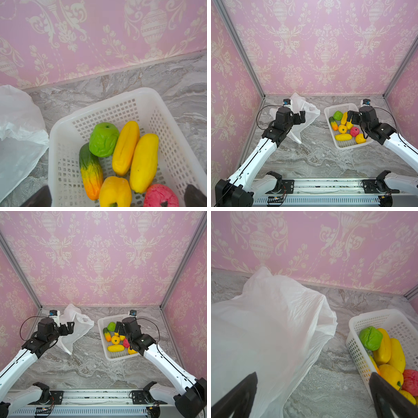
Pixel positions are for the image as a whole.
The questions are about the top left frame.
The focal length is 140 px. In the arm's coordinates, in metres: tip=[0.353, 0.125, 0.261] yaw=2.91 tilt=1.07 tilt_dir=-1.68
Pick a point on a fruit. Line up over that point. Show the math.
Fruit: at (144, 163)
Spot straight below the gripper: (140, 205)
Gap right in the image ≈ 0.018 m
Gap up in the image ≈ 0.069 m
Image right, in the arm's axes = (cos(yaw), sin(yaw)) = (cos(2.91), sin(2.91)) = (-0.973, 0.230)
Image up, in the arm's axes = (-sin(yaw), cos(yaw)) = (-0.230, -0.973)
Move = gap right * image right + gap up * image up = 0.018 * (-0.973, 0.230) + 0.069 * (-0.230, -0.973) = (-0.033, -0.063) m
New position = tip + move = (0.353, 0.125) + (-0.033, -0.063) = (0.320, 0.062) m
Length of the move = sqrt((-0.033)^2 + (-0.063)^2) = 0.071 m
Lined up to begin with (within 0.02 m)? 0.071 >= 0.02, so no
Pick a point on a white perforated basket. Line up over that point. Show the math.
White perforated basket: at (110, 100)
Spot straight below the gripper: (140, 205)
Gap right in the image ≈ -0.043 m
Gap up in the image ≈ 0.201 m
Image right, in the arm's axes = (cos(yaw), sin(yaw)) = (cos(2.91), sin(2.91)) = (-0.973, 0.230)
Image up, in the arm's axes = (-sin(yaw), cos(yaw)) = (-0.230, -0.973)
Move = gap right * image right + gap up * image up = -0.043 * (-0.973, 0.230) + 0.201 * (-0.230, -0.973) = (-0.004, -0.205) m
New position = tip + move = (0.353, 0.125) + (-0.004, -0.205) = (0.349, -0.080) m
Length of the move = sqrt((-0.004)^2 + (-0.205)^2) = 0.205 m
Lined up to begin with (within 0.02 m)? 0.205 >= 0.02, so no
